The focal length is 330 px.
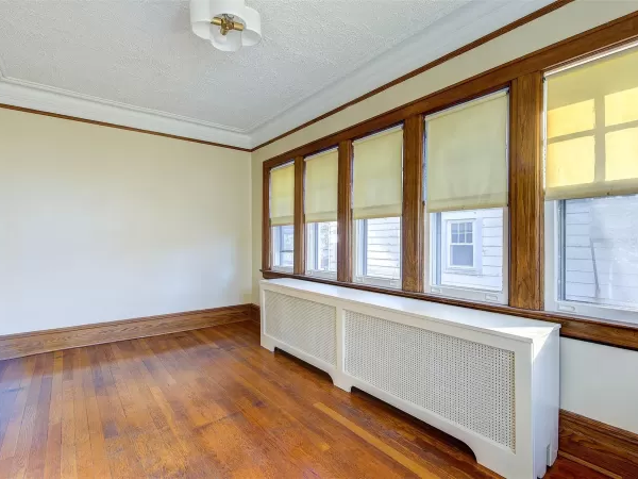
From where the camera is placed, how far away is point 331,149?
3.85 meters

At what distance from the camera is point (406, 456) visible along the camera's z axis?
1.94m

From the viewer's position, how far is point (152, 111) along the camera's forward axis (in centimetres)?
430

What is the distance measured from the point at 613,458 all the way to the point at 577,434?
0.17m

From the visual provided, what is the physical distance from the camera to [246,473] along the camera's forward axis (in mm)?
1858

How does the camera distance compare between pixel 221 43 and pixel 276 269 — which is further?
pixel 276 269

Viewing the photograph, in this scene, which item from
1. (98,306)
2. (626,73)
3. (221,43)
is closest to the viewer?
(626,73)

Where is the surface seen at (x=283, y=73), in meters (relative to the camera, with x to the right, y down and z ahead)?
(-0.34, -1.61, 3.27)

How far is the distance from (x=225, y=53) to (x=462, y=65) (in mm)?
1941

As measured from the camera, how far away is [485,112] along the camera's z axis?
2341 millimetres

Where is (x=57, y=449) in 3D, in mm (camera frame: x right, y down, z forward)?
(-1585, 1281, 2127)

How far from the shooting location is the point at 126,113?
431cm

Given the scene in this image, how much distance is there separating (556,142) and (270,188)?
3737 millimetres

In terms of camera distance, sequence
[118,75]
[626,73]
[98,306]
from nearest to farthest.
[626,73]
[118,75]
[98,306]

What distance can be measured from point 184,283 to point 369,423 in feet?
11.3

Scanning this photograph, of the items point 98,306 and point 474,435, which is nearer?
point 474,435

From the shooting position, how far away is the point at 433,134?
2.70 metres

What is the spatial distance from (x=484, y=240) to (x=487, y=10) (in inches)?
61.9

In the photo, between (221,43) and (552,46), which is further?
(221,43)

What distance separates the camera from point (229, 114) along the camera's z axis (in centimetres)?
438

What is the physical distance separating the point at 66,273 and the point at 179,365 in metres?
1.88

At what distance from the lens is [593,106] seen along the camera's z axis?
1.84 metres

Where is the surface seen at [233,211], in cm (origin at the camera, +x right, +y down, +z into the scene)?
(-131, -44, 528)
